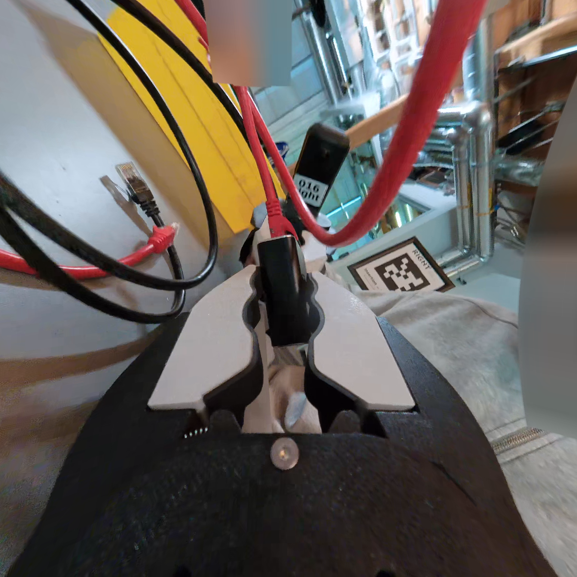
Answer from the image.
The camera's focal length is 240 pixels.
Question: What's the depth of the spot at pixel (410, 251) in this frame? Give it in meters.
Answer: 0.947m

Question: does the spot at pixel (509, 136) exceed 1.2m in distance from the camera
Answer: Yes

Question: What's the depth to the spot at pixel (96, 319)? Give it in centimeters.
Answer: 11.6cm

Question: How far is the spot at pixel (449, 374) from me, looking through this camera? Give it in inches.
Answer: 11.6in

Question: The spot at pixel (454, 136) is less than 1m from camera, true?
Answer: No

